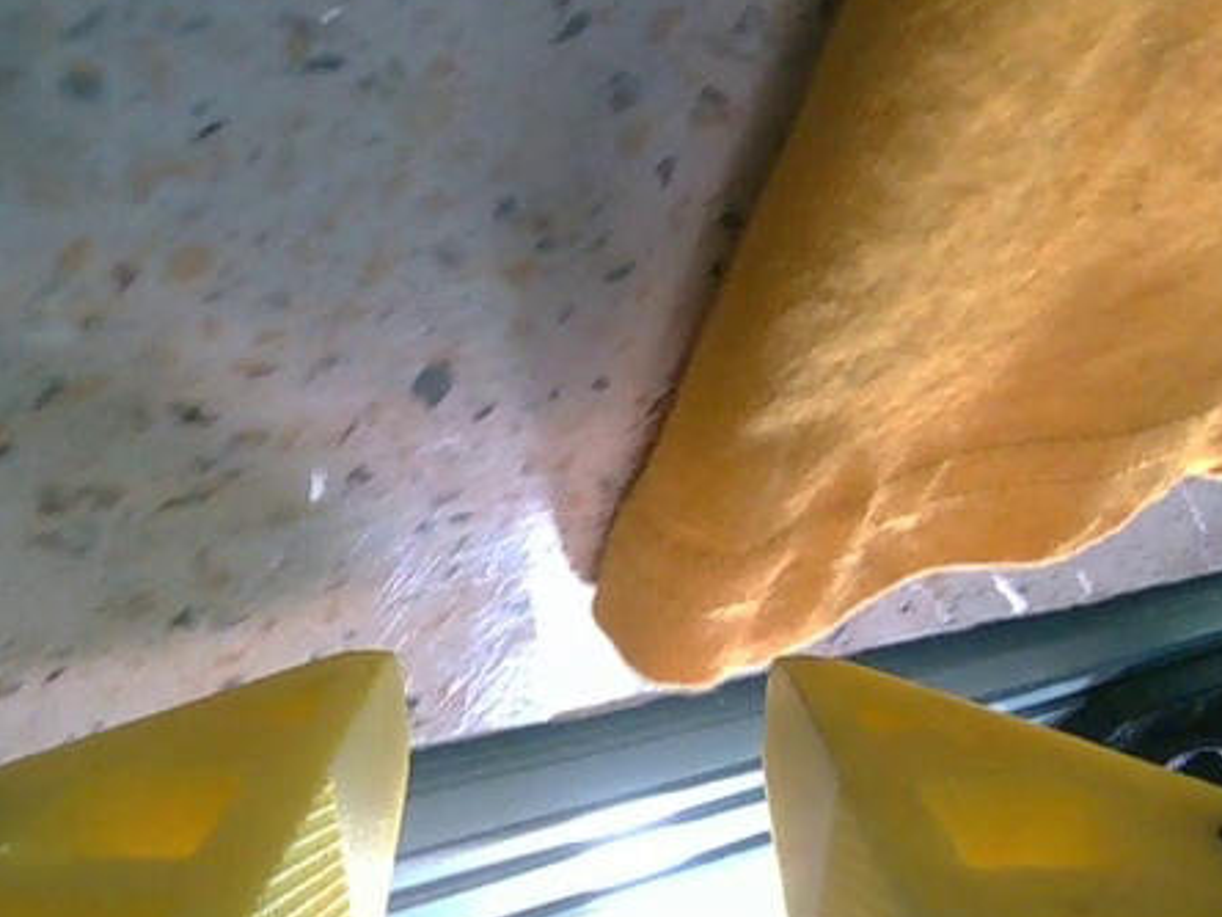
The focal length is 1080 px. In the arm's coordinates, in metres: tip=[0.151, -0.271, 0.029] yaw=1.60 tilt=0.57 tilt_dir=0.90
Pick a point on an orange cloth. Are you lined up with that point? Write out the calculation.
Orange cloth: at (1099, 238)
Spot straight below the gripper: (497, 530)
Offset right in the image: about 0.063 m
Offset up in the image: about 0.018 m
Image right, in the arm's axes = (cos(yaw), sin(yaw)) = (cos(1.60), sin(1.60)) = (-0.029, 1.000)
Image up, in the arm's axes = (-sin(yaw), cos(yaw)) = (-1.000, -0.029)
Move = offset right * image right + offset up * image up = 0.063 * (-0.029, 1.000) + 0.018 * (-1.000, -0.029) = (-0.020, 0.062) m
New position = tip + move = (0.151, -0.271) + (-0.020, 0.062) = (0.131, -0.209) m
Distance to move = sqrt((-0.020)^2 + 0.062^2) = 0.065 m
Lined up (within 0.02 m)? 0.065 >= 0.02, so no
